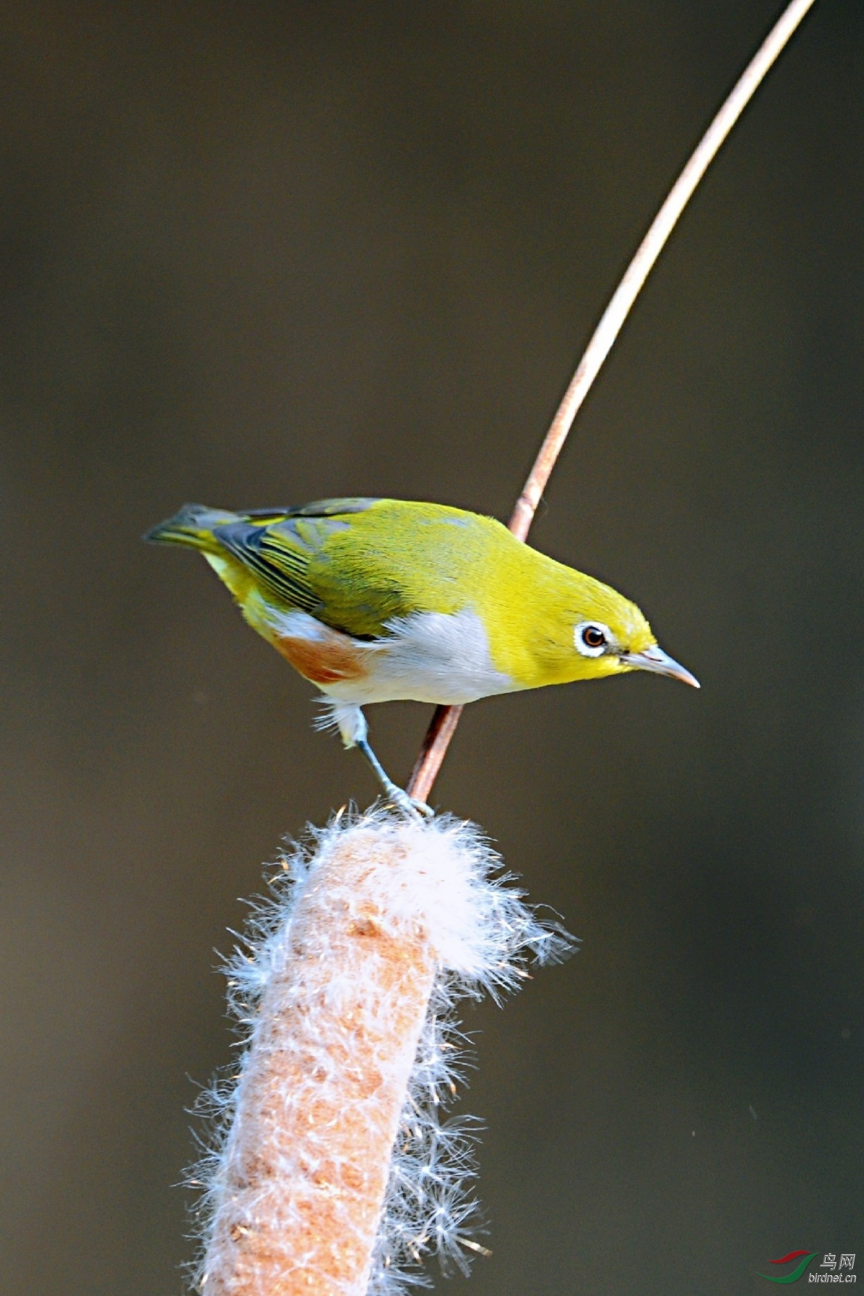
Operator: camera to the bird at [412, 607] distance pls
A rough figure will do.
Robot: 32 centimeters
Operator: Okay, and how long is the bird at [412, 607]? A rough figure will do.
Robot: 11 centimeters
